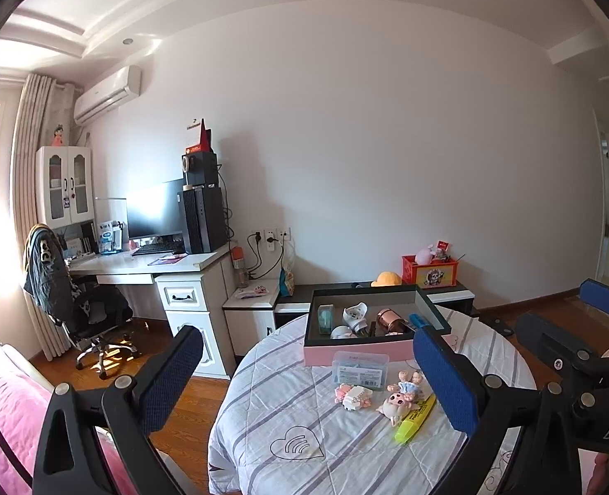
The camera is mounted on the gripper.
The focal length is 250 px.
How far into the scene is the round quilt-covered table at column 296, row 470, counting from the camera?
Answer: 8.7 inches
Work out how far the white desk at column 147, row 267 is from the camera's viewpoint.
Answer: 47.7 inches
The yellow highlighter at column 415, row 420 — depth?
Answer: 10.5 inches
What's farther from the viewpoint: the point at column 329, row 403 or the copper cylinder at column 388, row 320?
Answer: the copper cylinder at column 388, row 320
